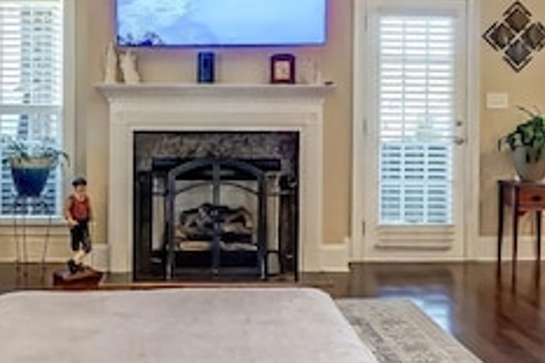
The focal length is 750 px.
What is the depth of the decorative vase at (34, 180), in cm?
506.8
